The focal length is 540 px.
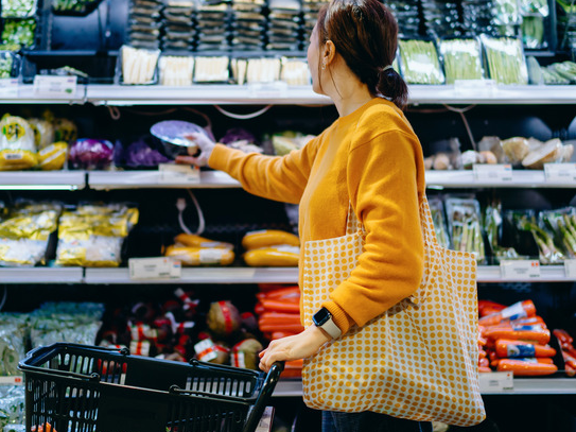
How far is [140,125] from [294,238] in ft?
3.51

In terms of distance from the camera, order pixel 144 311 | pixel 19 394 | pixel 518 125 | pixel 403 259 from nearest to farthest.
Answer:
pixel 403 259 → pixel 19 394 → pixel 144 311 → pixel 518 125

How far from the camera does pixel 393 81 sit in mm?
1402

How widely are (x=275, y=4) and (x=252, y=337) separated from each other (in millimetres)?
1669

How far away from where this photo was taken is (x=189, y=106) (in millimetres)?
2815

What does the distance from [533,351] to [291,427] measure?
43.5 inches

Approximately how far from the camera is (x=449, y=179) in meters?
2.38

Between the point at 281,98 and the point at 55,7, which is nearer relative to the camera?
the point at 281,98

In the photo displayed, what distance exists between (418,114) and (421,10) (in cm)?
54

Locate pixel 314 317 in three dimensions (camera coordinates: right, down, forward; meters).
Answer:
(0.06, 0.23, 1.23)

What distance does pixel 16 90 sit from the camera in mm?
2204

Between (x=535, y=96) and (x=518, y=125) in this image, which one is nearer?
(x=535, y=96)

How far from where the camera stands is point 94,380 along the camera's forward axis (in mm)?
1173

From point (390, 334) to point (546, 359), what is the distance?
1463 millimetres

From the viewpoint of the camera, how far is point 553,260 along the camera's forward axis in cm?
245

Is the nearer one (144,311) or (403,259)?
(403,259)

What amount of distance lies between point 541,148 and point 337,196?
1.59m

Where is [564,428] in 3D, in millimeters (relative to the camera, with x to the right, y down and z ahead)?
(1267, 973, 2526)

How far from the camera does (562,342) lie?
8.32 ft

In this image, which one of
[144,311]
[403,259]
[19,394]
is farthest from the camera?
[144,311]

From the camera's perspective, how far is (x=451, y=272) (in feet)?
4.52

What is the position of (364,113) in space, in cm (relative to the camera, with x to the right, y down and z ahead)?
(19, -26, 135)

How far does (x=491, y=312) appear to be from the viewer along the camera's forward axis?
8.63 feet
